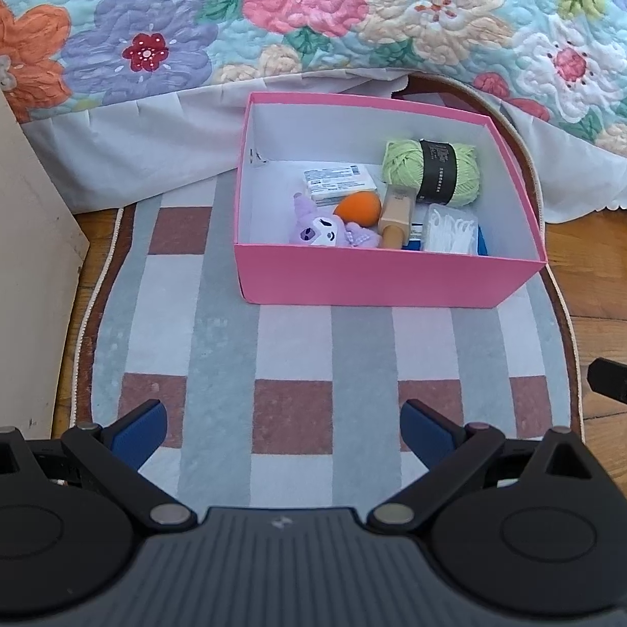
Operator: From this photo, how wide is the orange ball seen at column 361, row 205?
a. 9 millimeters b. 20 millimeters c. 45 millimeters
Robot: c. 45 millimeters
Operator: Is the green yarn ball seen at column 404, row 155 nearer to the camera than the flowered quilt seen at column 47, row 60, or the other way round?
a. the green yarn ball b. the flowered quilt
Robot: b. the flowered quilt
